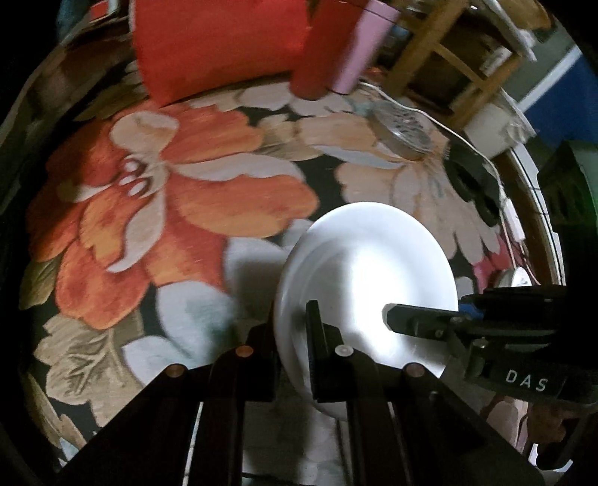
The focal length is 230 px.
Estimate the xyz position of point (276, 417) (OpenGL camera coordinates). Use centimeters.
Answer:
(-2.0, -15.5, -17.0)

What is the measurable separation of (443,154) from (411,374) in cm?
54.7

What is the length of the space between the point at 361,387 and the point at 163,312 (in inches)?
7.15

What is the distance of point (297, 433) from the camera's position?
6.62 inches

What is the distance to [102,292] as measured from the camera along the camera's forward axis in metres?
0.158

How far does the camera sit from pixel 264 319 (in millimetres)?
202

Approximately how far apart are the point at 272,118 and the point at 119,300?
0.303m

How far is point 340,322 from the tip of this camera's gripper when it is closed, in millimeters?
29

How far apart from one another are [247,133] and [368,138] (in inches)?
7.99

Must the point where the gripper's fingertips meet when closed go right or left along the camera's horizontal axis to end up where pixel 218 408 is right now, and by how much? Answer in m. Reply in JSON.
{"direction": "left", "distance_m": 0.022}

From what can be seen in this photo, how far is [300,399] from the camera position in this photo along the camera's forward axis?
0.183m

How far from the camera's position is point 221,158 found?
24.6 centimetres

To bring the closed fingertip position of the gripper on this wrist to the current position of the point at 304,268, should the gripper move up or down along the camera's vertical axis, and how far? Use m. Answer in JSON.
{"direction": "up", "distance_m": 0.026}

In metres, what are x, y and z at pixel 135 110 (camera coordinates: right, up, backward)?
(-0.242, 0.208, -0.233)

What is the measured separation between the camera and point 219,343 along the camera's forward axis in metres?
0.182

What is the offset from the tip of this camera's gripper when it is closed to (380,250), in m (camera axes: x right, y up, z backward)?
(0.050, 0.034, -0.002)

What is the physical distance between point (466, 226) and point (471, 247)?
4.5cm

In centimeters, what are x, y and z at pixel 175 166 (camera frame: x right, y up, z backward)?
(-13.9, 9.5, -22.5)

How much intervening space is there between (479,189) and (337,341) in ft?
1.761

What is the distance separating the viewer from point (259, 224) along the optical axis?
0.763 feet

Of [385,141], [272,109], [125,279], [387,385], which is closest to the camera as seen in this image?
[387,385]

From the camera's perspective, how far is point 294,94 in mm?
331

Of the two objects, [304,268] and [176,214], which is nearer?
[304,268]

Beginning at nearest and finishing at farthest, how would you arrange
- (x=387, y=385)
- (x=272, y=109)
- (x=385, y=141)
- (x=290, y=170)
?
(x=387, y=385) < (x=290, y=170) < (x=272, y=109) < (x=385, y=141)

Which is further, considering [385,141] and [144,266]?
[385,141]

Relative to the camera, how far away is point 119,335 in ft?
0.497

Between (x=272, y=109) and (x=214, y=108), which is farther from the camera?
(x=272, y=109)
